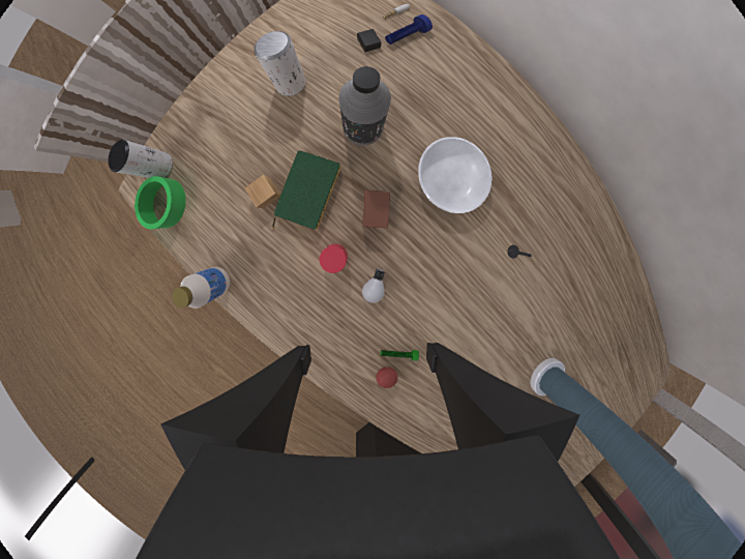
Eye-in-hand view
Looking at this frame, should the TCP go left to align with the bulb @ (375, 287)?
No.
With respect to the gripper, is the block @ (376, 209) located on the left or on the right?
right
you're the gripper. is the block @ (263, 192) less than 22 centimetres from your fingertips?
No.
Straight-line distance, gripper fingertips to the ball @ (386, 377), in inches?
14.0
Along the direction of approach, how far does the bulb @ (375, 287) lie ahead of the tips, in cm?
29.9
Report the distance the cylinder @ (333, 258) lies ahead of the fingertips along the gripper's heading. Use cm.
28.0
